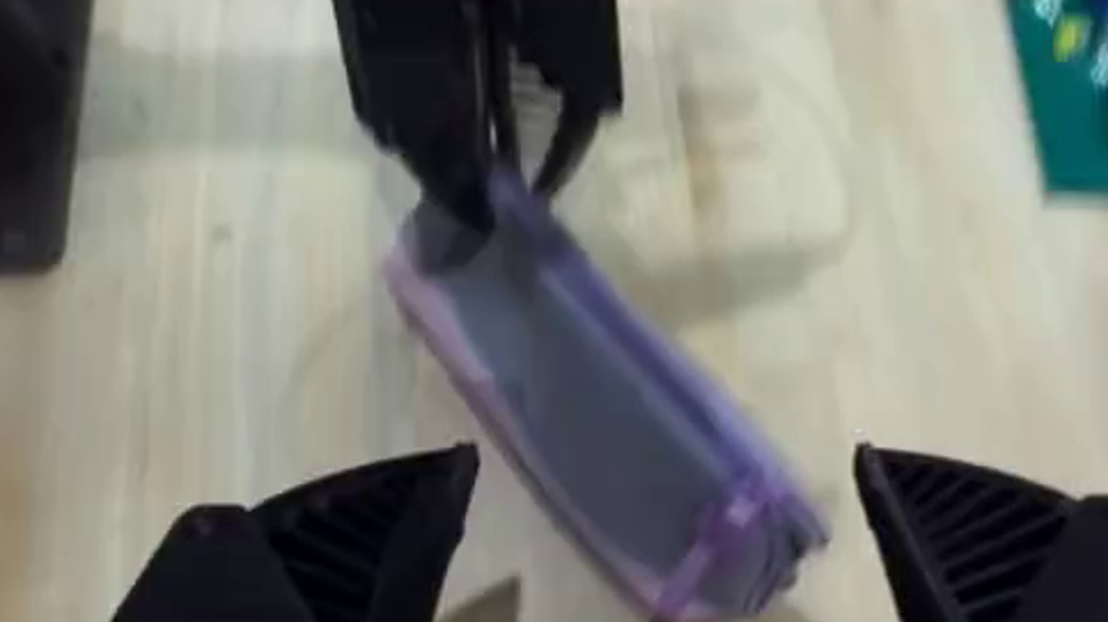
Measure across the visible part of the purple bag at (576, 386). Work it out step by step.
Physical size ≈ 20.5 cm
Endpoints: (418, 212), (769, 600)
Size in the image = √((769 - 418)² + (600 - 212)²) = 523 px
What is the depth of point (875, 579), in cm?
37.1
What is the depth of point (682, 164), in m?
0.43
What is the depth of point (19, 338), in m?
0.36
